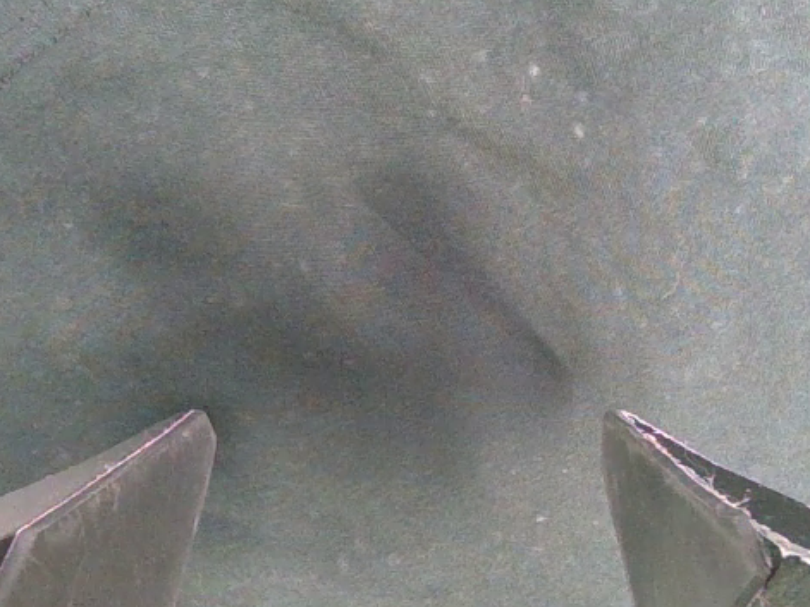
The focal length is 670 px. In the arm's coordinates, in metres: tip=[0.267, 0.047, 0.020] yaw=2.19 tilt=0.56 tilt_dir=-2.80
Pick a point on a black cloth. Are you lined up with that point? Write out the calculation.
Black cloth: at (398, 184)
Going straight down, the gripper lands at: (397, 403)
Offset right in the picture ≈ 0.001 m
Offset up in the picture ≈ 0.051 m
Picture right, in the arm's axes = (cos(yaw), sin(yaw)) = (cos(2.19), sin(2.19)) = (-0.580, 0.814)
Picture up, in the arm's axes = (-sin(yaw), cos(yaw)) = (-0.814, -0.580)
Move = offset right × picture right + offset up × picture up = 0.001 × (-0.580, 0.814) + 0.051 × (-0.814, -0.580) = (-0.042, -0.029) m
Goal = tip + move = (0.267, 0.047) + (-0.042, -0.029) = (0.225, 0.018) m
Length of the move = √((-0.042)² + (-0.029)²) = 0.051 m
Lined up (within 0.02 m)? 0.051 ≥ 0.02, so no
